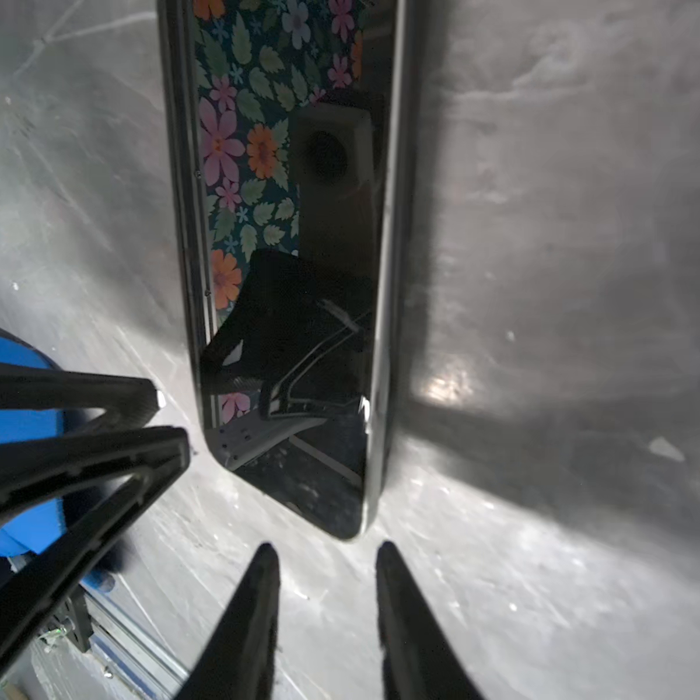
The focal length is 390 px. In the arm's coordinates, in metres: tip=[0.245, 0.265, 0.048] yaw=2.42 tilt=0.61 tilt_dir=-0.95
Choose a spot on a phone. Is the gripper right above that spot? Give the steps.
Phone: at (291, 81)
Going straight down, the gripper lands at: (354, 513)
Error right in the picture ≈ -0.025 m
Error up in the picture ≈ 0.102 m
Picture right, in the arm's axes = (cos(yaw), sin(yaw)) = (cos(2.42), sin(2.42)) = (-0.751, 0.661)
Picture up, in the arm's axes = (-sin(yaw), cos(yaw)) = (-0.661, -0.751)
Move = error right * picture right + error up * picture up = -0.025 * (-0.751, 0.661) + 0.102 * (-0.661, -0.751) = (-0.049, -0.093) m
Goal = tip + move = (0.245, 0.265) + (-0.049, -0.093) = (0.196, 0.172) m
Length of the move = sqrt((-0.049)^2 + (-0.093)^2) = 0.105 m
Lined up (within 0.02 m)? 0.105 >= 0.02, so no
